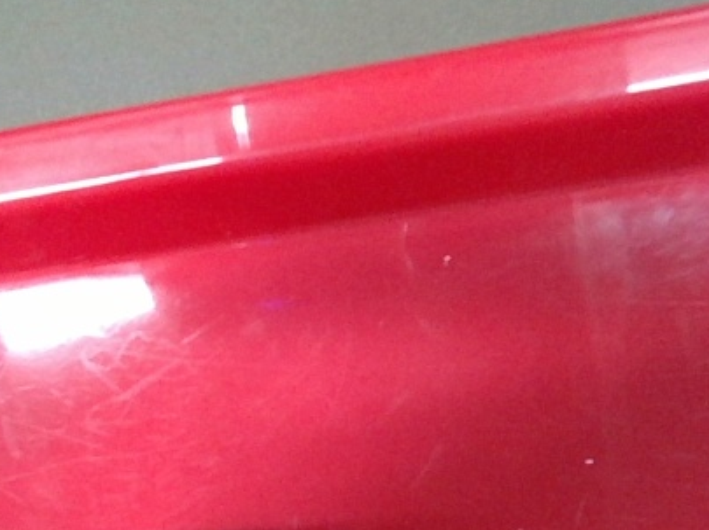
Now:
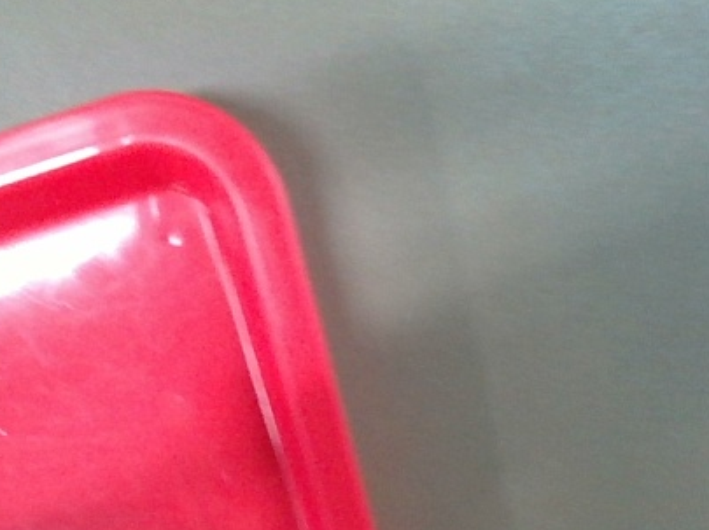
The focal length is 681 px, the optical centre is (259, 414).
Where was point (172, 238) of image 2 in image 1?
out of view
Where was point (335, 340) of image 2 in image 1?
out of view
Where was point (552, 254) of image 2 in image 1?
out of view
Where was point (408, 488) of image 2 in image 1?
out of view
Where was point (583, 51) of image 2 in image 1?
out of view
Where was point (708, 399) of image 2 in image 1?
out of view
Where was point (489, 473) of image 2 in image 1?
out of view
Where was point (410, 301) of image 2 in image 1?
out of view
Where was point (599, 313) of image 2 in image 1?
out of view
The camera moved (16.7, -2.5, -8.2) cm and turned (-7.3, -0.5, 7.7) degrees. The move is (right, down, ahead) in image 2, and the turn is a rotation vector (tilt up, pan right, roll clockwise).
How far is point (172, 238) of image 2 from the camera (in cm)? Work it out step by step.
In image 1: out of view, so can't triangulate
Depth ≈ 21.4 cm
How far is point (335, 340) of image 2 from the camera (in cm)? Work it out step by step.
In image 1: out of view, so can't triangulate
Depth ≈ 22.5 cm
